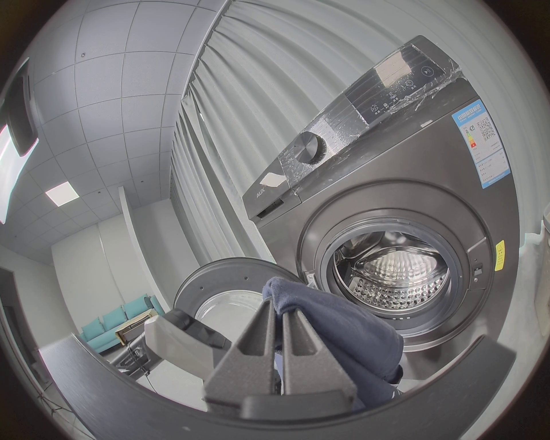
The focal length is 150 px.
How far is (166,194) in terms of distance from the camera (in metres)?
3.513

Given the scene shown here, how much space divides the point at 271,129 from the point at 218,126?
27.64 inches

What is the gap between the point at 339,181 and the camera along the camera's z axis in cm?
25.0

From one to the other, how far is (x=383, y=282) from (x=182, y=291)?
69.1 cm

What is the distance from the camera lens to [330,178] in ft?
0.850

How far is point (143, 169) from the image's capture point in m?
2.242

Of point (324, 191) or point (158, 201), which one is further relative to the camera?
point (158, 201)

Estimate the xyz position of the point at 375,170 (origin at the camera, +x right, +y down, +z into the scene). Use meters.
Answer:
(0.157, -0.078, 0.201)

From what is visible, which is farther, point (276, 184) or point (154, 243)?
point (154, 243)

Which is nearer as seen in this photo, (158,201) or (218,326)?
(218,326)

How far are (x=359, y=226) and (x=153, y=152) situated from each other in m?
3.248

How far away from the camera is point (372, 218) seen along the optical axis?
9.39 inches

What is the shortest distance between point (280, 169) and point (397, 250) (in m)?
0.509

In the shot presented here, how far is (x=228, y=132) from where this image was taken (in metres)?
1.200

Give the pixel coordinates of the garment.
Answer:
(344, 333)

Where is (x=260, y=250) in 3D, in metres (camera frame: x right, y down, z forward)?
(-0.150, 0.298, 1.399)

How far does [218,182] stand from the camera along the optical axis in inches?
56.80

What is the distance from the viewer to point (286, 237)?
40.1 centimetres
